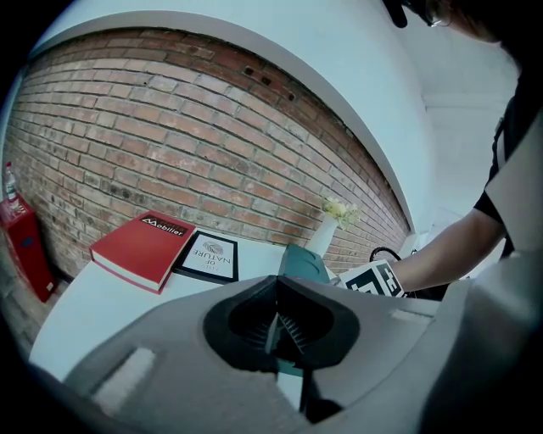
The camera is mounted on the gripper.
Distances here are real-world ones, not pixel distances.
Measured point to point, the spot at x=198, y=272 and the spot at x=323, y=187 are twenty-five inches apart.
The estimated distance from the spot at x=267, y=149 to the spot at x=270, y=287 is nineteen inches.
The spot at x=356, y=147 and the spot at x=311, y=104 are fifteen inches apart.
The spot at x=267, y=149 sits eighteen inches from the camera.
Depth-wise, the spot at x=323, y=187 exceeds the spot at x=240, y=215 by four inches.
